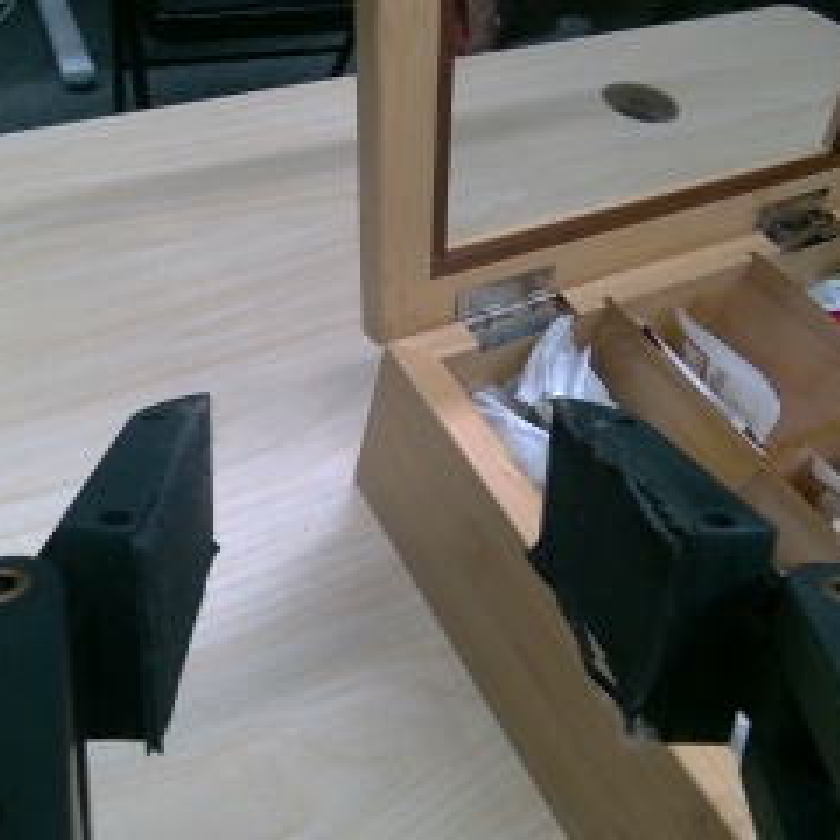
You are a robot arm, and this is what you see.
Would the lid have to move rightward in the picture to reach its centre?
(a) yes
(b) no
Answer:
b
Would turning the camera right swing it toward or away from the lid?
(a) away from
(b) toward
Answer:
b
Suppose a radar at the camera lens pinged once. Would the echo off the hinge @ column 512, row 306 arrive before the echo off the lid?
(a) no
(b) yes
Answer:
b
Which would a tape measure from the camera show a bigger reading for, the hinge or the lid?
(a) the hinge
(b) the lid
Answer:
b
